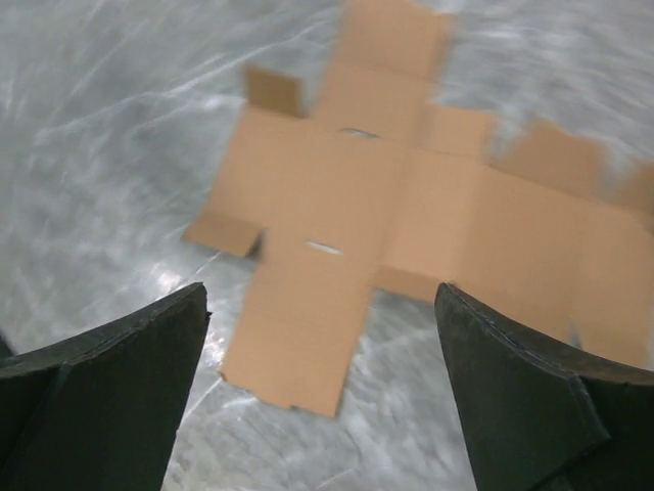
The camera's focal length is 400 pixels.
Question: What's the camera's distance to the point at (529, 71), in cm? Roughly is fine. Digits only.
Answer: 36

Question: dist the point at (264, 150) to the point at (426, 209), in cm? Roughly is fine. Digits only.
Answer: 15

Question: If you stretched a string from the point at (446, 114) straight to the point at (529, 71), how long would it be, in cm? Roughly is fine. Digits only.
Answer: 9

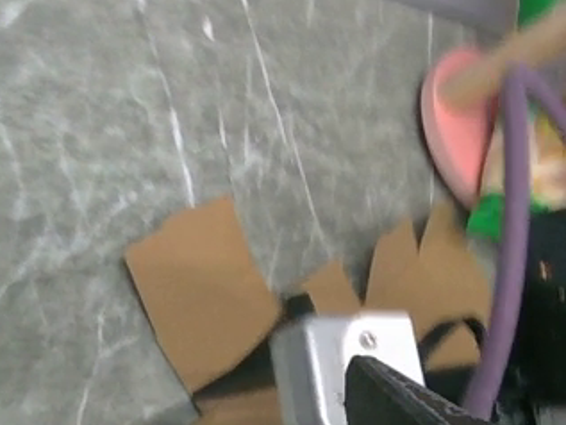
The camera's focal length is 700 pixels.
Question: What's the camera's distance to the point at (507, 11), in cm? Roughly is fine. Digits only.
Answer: 80

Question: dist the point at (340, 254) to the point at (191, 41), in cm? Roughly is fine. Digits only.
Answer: 20

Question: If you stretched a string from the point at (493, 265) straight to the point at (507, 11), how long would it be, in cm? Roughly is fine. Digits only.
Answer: 29

